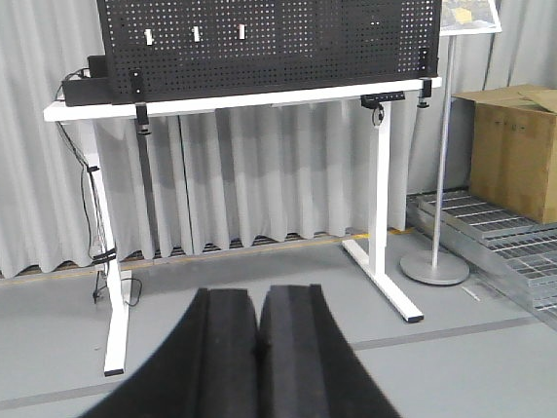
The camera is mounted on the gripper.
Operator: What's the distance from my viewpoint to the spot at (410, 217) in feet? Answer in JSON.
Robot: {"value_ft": 8.1}
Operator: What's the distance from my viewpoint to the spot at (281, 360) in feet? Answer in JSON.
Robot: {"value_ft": 0.3}
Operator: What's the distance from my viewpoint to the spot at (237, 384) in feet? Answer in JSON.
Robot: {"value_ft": 0.3}
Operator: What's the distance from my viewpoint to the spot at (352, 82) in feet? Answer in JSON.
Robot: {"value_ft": 4.8}
